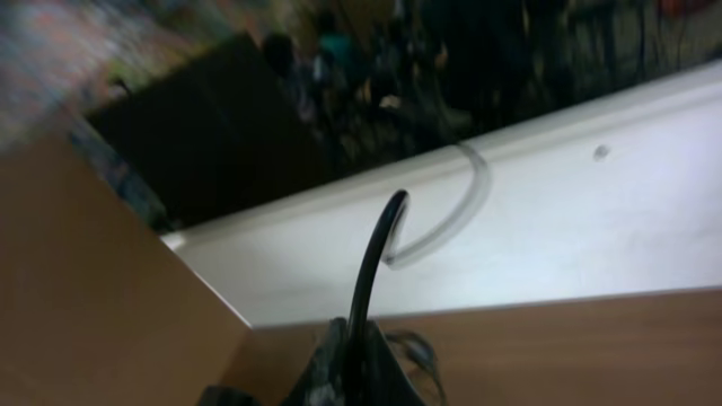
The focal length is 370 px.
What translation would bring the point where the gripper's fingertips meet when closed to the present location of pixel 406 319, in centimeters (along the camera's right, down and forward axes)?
(12.3, 26.0, 82.3)

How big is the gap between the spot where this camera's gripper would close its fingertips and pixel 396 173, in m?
0.631

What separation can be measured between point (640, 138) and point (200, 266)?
107.4cm

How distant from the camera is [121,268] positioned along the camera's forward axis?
91.8cm

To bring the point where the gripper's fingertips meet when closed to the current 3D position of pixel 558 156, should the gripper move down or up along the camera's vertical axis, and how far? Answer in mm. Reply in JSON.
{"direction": "up", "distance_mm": 108}

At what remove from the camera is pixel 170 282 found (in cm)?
101.8

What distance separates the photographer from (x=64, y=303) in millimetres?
805

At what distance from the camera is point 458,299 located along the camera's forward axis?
84.8cm

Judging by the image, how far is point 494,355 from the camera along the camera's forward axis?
0.733 metres

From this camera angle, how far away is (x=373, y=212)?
0.761 metres

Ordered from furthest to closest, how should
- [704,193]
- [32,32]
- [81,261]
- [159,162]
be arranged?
[32,32] → [159,162] → [81,261] → [704,193]

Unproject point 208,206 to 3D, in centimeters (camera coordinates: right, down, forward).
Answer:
(-43.7, 1.4, 106.6)

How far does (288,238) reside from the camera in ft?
2.921

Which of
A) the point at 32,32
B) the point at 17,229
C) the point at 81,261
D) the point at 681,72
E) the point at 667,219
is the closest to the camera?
the point at 681,72

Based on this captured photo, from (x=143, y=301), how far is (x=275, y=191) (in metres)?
0.445

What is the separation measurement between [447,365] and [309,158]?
56.8cm

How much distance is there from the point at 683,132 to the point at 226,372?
118.9 cm

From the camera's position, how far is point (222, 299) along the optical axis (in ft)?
3.754

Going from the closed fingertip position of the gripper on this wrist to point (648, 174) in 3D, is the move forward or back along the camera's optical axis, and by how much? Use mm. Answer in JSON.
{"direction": "forward", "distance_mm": 461}

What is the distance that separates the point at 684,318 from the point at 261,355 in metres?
0.988

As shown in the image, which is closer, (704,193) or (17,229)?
(704,193)

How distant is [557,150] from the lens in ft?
1.887

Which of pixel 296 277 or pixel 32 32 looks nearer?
pixel 296 277

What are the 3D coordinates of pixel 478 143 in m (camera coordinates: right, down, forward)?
(0.213, -0.103, 0.643)

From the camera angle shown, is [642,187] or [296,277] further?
[296,277]

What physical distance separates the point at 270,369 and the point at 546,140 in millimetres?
888

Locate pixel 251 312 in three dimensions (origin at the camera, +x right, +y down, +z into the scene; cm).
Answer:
(-33.8, 35.1, 115.6)
